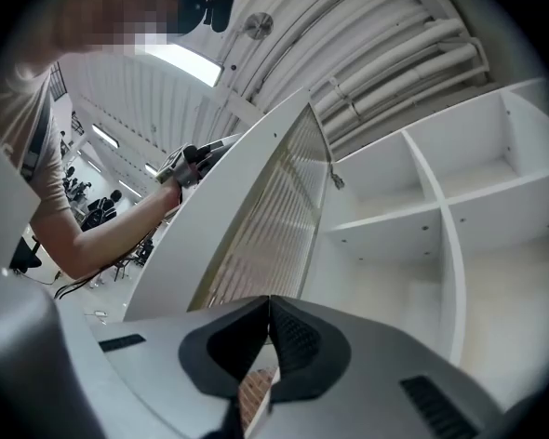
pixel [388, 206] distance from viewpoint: 18.9 inches
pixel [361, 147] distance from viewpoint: 37.9 inches
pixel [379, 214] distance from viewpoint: 19.7 inches
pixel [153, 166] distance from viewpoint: 99.1 inches
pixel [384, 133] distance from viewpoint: 31.4 inches
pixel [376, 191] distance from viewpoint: 20.8 inches
